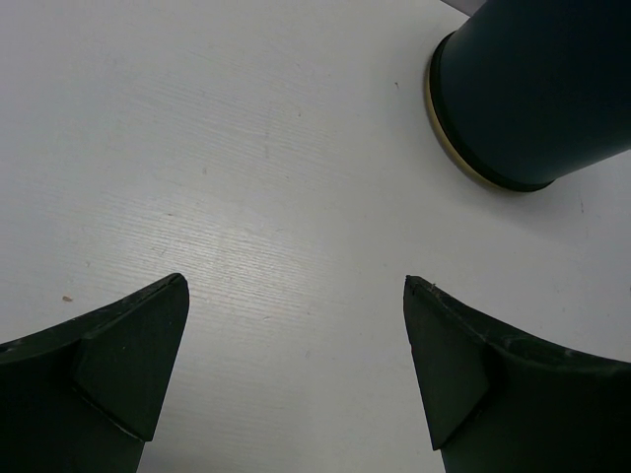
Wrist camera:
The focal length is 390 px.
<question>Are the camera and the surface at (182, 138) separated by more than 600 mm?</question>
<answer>No</answer>
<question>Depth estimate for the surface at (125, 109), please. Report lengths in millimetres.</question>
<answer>342 mm</answer>
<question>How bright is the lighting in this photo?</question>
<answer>Fairly dim, with a soft sheen on the surface.</answer>
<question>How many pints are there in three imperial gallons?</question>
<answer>24 pints</answer>
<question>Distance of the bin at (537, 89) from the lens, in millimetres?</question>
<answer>354 mm</answer>
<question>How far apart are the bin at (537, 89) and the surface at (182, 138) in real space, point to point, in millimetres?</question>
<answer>331 mm</answer>
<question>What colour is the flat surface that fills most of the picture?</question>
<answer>The surface is a pale greyish white.</answer>
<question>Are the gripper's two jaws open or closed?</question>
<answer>The jaws are open, with a wide gap between them.</answer>
